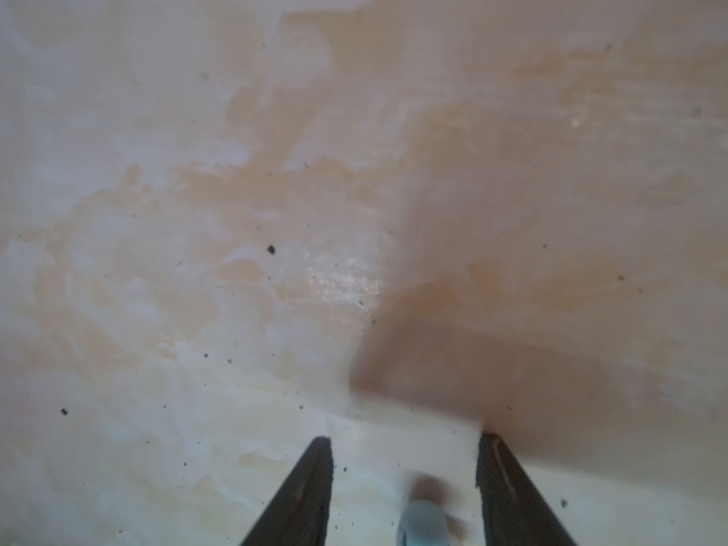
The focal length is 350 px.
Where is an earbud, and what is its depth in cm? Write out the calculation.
Location: (423, 543)
Edge pixels: (396, 540), (450, 540)
Apparent span = 450 - 396 = 54 px
Physical span ≈ 1.6 cm
Distance from the camera = focal length × physical span / apparent span = 350 × 1.6 / 54 = 10.4 cm
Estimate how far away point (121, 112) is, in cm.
8.7
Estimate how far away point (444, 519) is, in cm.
10.8
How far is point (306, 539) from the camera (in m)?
0.078
